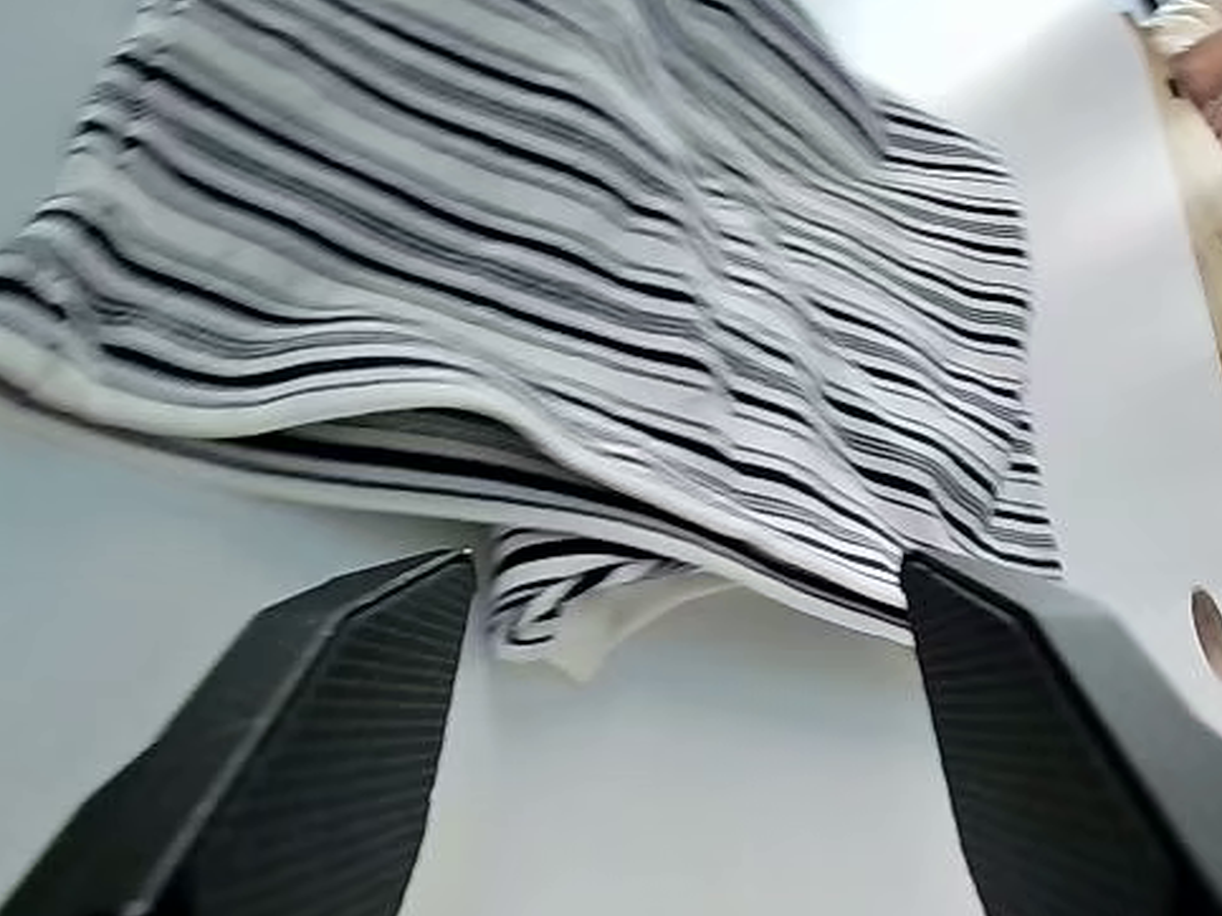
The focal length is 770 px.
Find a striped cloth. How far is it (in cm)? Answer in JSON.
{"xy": [476, 201], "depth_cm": 15.7}
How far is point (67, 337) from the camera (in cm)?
11.2
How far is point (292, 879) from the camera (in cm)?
6.2
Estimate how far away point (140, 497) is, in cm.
11.5
